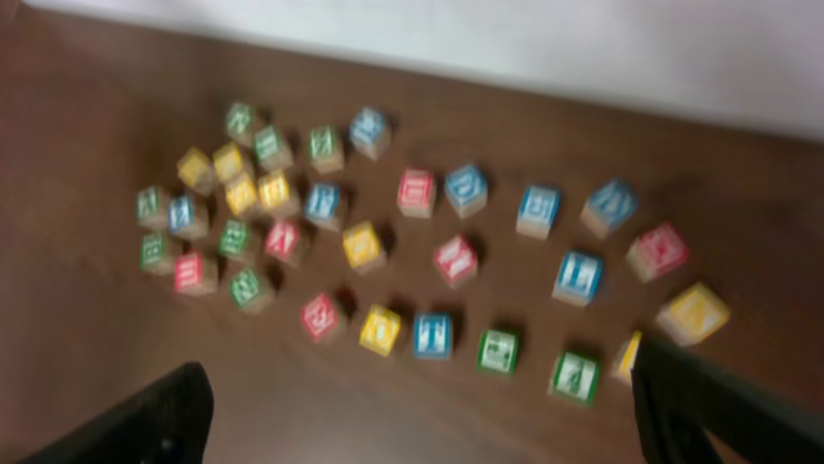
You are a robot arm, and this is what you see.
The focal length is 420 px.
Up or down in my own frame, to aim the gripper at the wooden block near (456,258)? Down
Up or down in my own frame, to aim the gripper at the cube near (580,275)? Down
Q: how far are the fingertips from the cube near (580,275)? Approximately 11.5in
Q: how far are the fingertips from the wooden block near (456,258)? Approximately 11.3in
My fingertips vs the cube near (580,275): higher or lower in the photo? Lower
